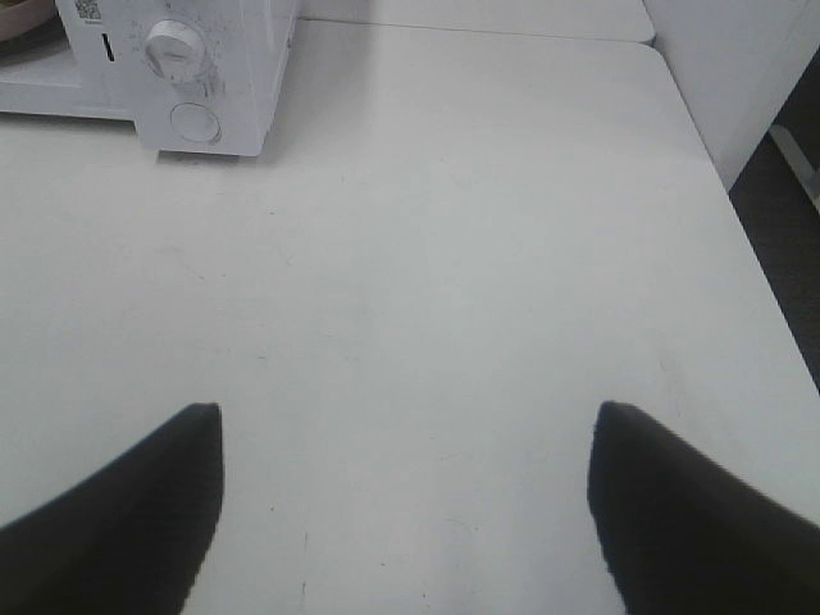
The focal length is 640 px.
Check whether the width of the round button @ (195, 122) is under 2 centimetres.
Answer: no
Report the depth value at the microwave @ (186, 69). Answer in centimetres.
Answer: 43.1 centimetres
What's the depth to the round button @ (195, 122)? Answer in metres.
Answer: 0.482 metres
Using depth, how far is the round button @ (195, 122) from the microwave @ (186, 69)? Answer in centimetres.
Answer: 5.7 centimetres
